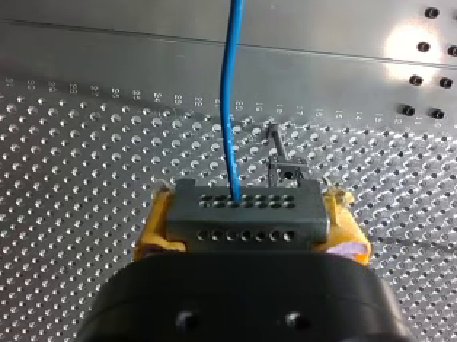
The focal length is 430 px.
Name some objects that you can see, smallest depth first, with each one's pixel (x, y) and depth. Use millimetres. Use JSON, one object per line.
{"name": "black bolt", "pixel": [406, 109], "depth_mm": 431}
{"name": "metal rod", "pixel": [274, 130], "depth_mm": 437}

